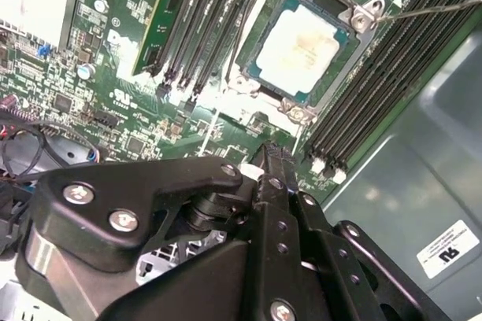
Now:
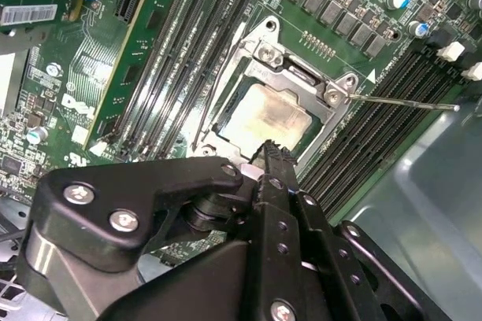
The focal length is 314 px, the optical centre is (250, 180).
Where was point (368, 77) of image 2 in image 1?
[394, 1]
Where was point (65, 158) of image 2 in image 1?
[111, 95]
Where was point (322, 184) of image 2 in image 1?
[348, 115]
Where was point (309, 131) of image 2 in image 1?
[337, 59]
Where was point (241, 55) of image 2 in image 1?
out of view
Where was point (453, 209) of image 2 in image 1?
[477, 120]
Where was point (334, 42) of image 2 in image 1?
out of view
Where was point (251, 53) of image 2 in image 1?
out of view
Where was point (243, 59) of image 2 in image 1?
out of view
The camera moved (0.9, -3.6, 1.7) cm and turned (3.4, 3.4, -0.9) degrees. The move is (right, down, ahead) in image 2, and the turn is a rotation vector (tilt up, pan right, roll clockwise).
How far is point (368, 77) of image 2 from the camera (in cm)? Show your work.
In image 1: (394, 1)
Lens distortion: small
With the camera's turn undone = (394, 1) rotated by (-3.4, -3.4, 0.9) degrees = (371, 31)
Disparity in y = 31 − 77 = -46 px
Pixels from centre = 31 − 180 = -149 px
Depth = (focal length × move down − pixels from centre × move ahead) ÷ disparity = (314 × (-3.6) − (-149) × 1.7) ÷ (-46) = (-1130.4 − (-253.3)) ÷ (-46) = -877.1 ÷ (-46) = 19.1 cm
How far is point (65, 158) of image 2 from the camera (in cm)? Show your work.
In image 1: (111, 95)
Lens distortion: small
With the camera's turn undone = (111, 95) rotated by (-3.4, -3.4, 0.9) degrees = (92, 110)
Disparity in y = 110 − 158 = -48 px
Pixels from centre = 110 − 180 = -70 px
Depth = (focal length × move down − pixels from centre × move ahead) ÷ disparity = (314 × (-3.6) − (-70) × 1.7) ÷ (-48) = (-1130.4 − (-119)) ÷ (-48) = -1011.4 ÷ (-48) = 21.1 cm
